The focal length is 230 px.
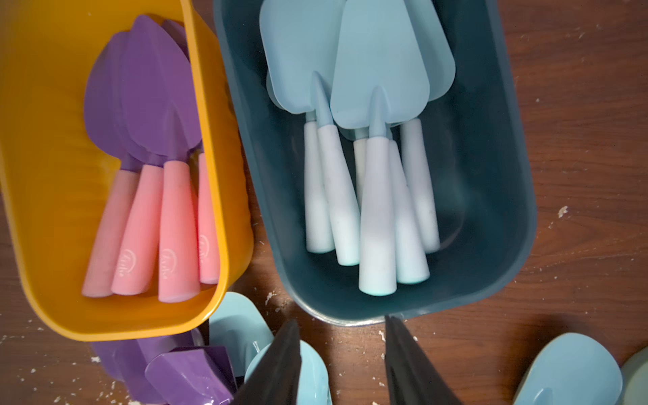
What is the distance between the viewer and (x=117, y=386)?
0.761 ft

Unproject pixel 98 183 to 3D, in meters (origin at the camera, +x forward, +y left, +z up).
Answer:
(0.226, 0.229, 0.018)

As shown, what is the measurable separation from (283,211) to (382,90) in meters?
0.114

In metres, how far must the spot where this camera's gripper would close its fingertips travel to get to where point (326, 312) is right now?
0.059

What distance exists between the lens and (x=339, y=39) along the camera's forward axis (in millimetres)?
173

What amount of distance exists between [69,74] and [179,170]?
13.1 centimetres

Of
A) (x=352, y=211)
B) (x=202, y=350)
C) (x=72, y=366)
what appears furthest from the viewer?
(x=72, y=366)

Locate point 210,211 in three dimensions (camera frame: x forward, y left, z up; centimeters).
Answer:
(18.5, 9.6, -0.7)

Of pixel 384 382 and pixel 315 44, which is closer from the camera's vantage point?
pixel 315 44

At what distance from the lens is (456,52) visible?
0.602 ft

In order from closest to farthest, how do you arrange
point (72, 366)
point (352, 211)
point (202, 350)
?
point (352, 211) → point (202, 350) → point (72, 366)

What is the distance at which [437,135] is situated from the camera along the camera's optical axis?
207 millimetres

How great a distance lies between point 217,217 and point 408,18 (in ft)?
0.642

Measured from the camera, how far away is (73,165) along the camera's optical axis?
20.9cm

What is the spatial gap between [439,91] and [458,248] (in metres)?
0.123

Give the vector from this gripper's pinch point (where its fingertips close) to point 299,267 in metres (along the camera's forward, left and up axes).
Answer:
(0.074, 0.021, 0.006)

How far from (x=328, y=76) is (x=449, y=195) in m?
0.142

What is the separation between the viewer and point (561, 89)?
20.3 centimetres

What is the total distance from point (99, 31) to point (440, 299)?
35.2 cm

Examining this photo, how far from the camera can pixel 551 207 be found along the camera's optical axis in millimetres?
205

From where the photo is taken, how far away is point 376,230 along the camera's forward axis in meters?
0.161

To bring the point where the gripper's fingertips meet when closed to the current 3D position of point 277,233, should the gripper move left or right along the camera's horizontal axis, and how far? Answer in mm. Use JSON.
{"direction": "left", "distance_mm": 35}

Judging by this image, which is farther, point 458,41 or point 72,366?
point 72,366

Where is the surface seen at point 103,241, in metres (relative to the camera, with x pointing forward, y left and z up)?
(0.192, 0.191, -0.031)

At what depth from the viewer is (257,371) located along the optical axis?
0.233 feet

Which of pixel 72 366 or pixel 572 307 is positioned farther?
pixel 72 366

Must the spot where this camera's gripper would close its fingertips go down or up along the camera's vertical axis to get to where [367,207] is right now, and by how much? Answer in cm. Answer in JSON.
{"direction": "up", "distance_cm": 4.8}
